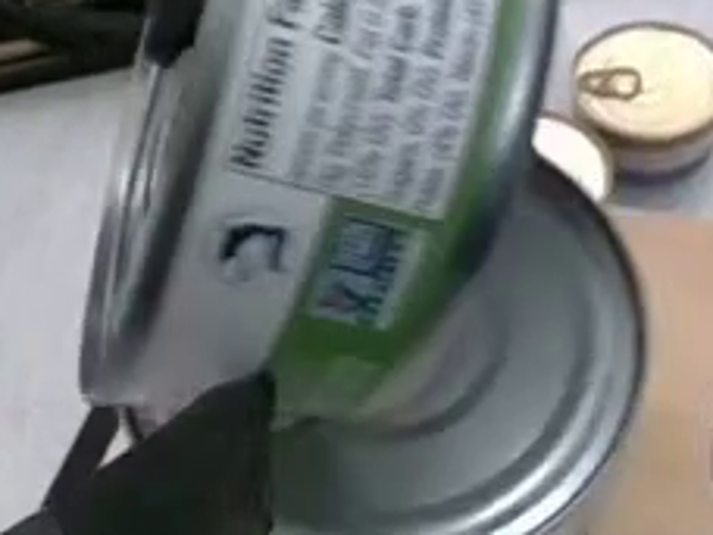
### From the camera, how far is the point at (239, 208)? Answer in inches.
The point at (239, 208) has a depth from the camera of 4.2 inches.

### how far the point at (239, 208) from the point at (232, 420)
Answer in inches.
The straight-line distance between the point at (239, 208) and the point at (232, 420) is 0.9 inches.

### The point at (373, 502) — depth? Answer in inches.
Measured from the camera, the point at (373, 502) is 6.1 inches away.

